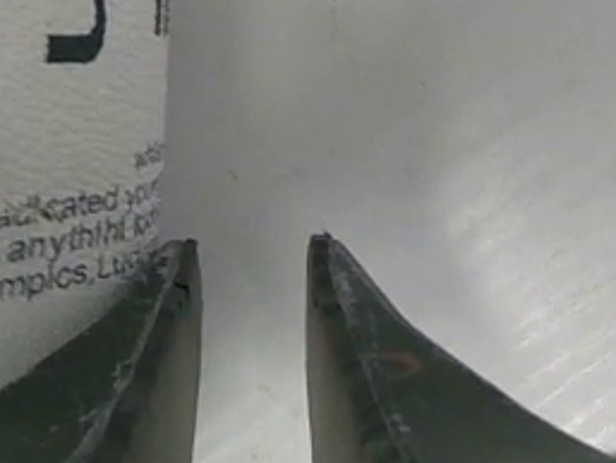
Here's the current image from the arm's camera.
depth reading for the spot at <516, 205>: 165 millimeters.
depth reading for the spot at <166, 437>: 103 millimeters.
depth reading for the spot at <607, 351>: 175 millimeters.
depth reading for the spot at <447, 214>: 166 millimeters.
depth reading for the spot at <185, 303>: 125 millimeters.
